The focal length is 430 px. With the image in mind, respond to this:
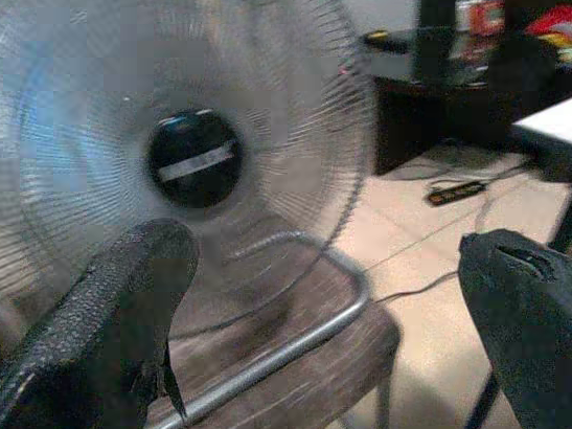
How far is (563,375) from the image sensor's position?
64mm

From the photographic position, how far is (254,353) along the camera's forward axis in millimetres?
569

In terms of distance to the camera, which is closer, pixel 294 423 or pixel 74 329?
pixel 74 329

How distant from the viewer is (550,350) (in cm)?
6.6

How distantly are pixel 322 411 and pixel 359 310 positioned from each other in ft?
0.465

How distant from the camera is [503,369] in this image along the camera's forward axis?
8.2cm

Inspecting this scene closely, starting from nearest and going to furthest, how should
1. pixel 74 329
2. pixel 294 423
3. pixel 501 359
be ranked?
pixel 74 329, pixel 501 359, pixel 294 423

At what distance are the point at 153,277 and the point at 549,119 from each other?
50.8cm

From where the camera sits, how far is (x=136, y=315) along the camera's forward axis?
0.229ft

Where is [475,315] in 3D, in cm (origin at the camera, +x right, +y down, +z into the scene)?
(4.0, 2.2, 9.1)

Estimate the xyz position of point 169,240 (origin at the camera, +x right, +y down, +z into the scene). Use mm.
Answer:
(-22, 5, 82)

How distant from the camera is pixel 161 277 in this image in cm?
7.9

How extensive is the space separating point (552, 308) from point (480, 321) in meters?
0.024

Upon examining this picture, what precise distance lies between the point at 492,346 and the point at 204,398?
1.609ft

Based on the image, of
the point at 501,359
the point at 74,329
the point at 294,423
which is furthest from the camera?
the point at 294,423

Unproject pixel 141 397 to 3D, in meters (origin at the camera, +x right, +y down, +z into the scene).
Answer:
(-0.023, 0.029, 0.069)

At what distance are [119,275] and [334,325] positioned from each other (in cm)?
53.8

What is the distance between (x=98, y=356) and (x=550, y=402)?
69 mm

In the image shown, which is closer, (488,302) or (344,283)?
(488,302)

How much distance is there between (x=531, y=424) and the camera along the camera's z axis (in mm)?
73

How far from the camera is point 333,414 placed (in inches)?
22.71

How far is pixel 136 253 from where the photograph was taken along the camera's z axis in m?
0.074
